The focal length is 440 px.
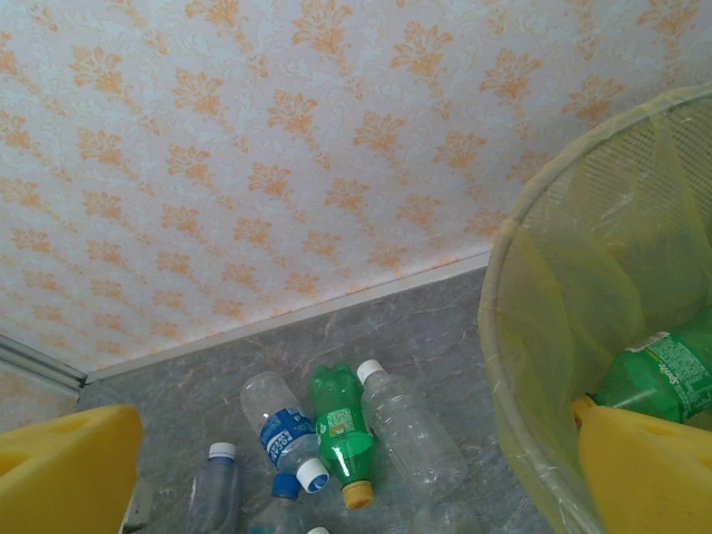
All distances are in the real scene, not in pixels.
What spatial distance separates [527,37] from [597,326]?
267 mm

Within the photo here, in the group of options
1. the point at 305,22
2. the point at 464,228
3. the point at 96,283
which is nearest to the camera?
the point at 305,22

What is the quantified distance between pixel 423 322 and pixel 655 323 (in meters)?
0.275

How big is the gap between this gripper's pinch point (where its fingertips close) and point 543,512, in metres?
0.126

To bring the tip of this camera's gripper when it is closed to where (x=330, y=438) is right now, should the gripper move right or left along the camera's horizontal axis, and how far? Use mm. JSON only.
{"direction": "left", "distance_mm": 32}

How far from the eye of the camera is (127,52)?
40.4 cm

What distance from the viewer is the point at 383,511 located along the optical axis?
45.5 cm

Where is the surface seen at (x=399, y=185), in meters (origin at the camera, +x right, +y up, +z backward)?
(0.048, 0.094, -0.526)

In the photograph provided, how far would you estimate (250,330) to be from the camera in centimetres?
72.3

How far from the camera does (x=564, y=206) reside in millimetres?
251

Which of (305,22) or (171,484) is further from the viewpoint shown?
(171,484)

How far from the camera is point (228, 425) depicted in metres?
0.617

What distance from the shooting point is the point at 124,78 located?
0.423 m

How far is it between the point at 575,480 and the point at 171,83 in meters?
0.458

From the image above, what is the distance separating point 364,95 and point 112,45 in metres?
0.239

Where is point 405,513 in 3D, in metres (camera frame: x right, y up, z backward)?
(0.046, -0.257, -0.444)

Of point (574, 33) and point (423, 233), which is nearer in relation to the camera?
point (574, 33)

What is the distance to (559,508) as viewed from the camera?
0.523 ft

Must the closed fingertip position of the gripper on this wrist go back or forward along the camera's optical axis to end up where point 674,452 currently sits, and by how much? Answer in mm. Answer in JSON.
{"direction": "back", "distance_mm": 23}

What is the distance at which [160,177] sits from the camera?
515 millimetres

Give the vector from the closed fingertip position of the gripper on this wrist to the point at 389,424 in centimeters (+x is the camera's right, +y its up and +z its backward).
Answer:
(3.0, -13.2, -35.8)

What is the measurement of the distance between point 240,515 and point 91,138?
1.547 ft

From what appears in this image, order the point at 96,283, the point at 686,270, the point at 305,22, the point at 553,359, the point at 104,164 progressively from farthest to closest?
the point at 96,283
the point at 104,164
the point at 305,22
the point at 686,270
the point at 553,359

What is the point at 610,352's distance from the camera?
342 mm

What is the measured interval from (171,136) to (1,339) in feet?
1.951

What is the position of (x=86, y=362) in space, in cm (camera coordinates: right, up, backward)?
(-54.2, -19.5, -85.2)

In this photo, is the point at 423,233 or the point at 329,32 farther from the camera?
the point at 423,233
